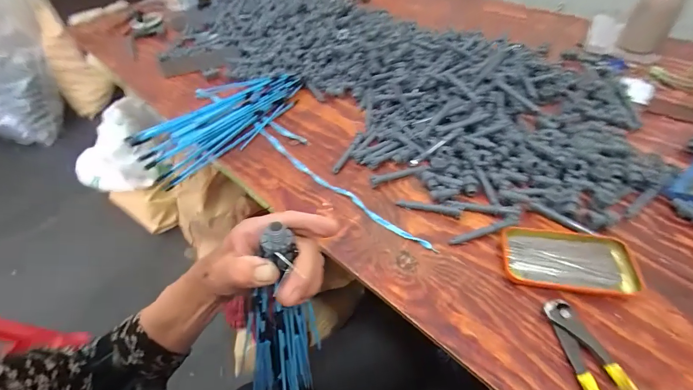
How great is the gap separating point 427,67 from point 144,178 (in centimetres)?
120.0

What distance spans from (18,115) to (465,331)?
9.346 ft

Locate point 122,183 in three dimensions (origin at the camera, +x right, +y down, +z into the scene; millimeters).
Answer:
(-911, -47, 1312)

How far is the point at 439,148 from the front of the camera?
20.32 inches

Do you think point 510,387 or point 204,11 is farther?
point 204,11

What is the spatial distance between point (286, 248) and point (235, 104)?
1.550 feet

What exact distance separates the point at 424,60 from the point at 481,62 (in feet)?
0.354

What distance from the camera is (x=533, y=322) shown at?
37.0 centimetres

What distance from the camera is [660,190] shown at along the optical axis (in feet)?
1.529

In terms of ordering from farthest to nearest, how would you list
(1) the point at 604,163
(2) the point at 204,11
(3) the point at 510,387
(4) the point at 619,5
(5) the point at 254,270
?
(4) the point at 619,5 → (2) the point at 204,11 → (1) the point at 604,163 → (3) the point at 510,387 → (5) the point at 254,270

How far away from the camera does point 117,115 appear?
4.514 feet

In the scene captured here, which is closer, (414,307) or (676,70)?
(414,307)

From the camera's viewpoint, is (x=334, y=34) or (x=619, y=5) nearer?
(x=334, y=34)

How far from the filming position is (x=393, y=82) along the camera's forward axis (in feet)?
2.125

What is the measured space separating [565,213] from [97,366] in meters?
0.588

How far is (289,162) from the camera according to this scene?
0.573 meters

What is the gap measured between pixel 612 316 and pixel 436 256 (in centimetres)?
20.1

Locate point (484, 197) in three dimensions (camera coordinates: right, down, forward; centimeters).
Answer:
(20.5, 0.3, 47.9)

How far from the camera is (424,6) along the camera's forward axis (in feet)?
3.295

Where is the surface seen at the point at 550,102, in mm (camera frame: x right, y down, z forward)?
(396, -180, 626)

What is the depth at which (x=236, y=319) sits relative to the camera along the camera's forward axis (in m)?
0.863

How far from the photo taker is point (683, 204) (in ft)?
1.458

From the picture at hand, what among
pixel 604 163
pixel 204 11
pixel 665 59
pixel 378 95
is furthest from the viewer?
pixel 204 11
